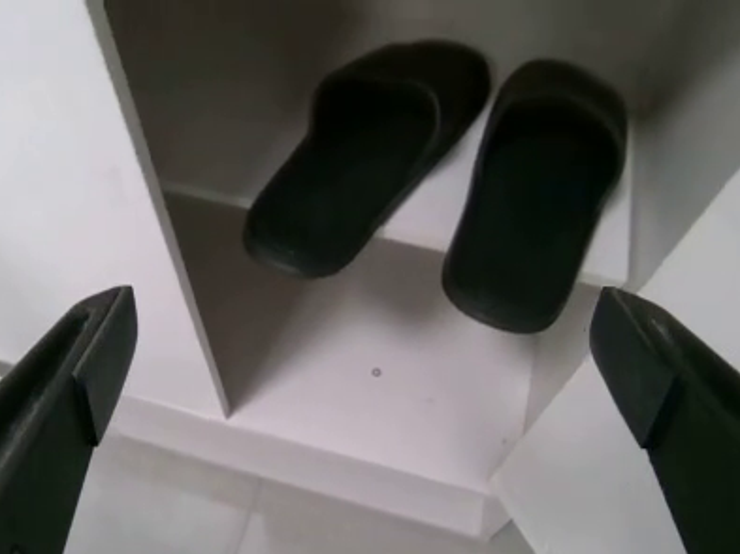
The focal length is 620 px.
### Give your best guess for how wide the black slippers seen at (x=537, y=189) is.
I'd say 8.4 centimeters.

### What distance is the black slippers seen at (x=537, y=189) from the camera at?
I'd say 38.3 centimeters.

